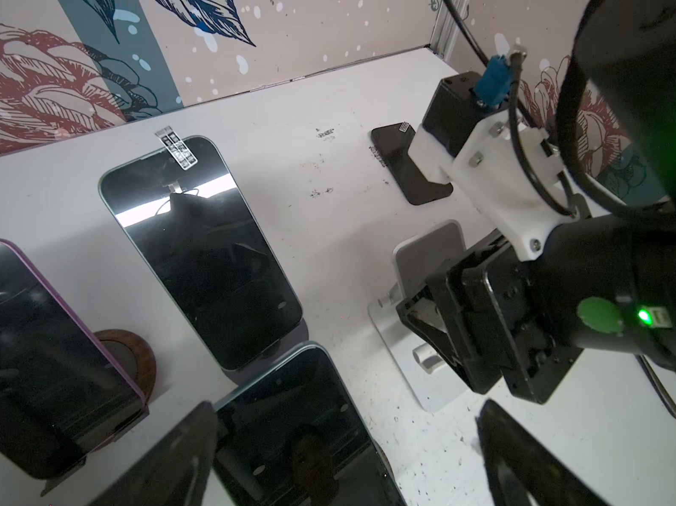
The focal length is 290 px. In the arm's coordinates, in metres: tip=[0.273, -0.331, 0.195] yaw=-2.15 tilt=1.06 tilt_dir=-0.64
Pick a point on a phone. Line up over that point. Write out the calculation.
Phone: at (300, 432)
Going straight down, the gripper lands at: (330, 428)
Gap right in the image: about -0.016 m
Gap up in the image: about -0.002 m
Image right, in the arm's axes = (cos(yaw), sin(yaw)) = (cos(-2.15), sin(-2.15)) = (-0.547, -0.837)
Image up, in the arm's axes = (-sin(yaw), cos(yaw)) = (0.837, -0.547)
Move = gap right * image right + gap up * image up = -0.016 * (-0.547, -0.837) + (-0.002) * (0.837, -0.547) = (0.007, 0.014) m
New position = tip + move = (0.273, -0.331) + (0.007, 0.014) = (0.280, -0.317) m
Distance to move = sqrt(0.007^2 + 0.014^2) = 0.016 m
Lined up before the move (within 0.02 m)? 0.016 < 0.02, so yes
